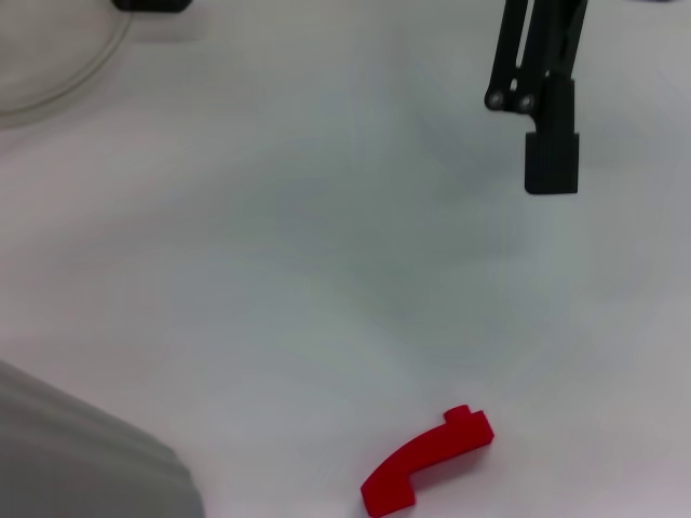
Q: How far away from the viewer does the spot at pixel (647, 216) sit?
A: 24.7 centimeters
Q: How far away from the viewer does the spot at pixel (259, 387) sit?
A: 24.3 centimeters
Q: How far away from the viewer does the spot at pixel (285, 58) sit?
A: 29.9 centimeters
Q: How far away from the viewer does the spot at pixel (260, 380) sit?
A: 24.4 centimeters
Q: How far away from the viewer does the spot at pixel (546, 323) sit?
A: 23.7 centimeters
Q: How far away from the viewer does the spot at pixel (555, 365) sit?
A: 23.1 centimeters
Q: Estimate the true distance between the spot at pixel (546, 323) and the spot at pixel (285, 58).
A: 16.3 centimeters
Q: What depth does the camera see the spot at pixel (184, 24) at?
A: 31.5 centimeters
